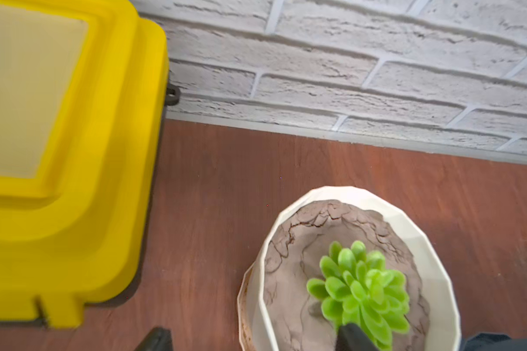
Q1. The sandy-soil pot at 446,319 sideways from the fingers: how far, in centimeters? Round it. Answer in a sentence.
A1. The side offset from the fingertips to the sandy-soil pot at 446,319 works out to 13cm right.

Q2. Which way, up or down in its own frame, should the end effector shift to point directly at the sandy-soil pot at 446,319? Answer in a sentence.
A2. In the gripper's frame, pointing straight at the sandy-soil pot at 446,319 requires the gripper to move down.

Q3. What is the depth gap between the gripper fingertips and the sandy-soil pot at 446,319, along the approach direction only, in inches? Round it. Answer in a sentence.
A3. The axial distance from the jaws to the sandy-soil pot at 446,319 is 3in.

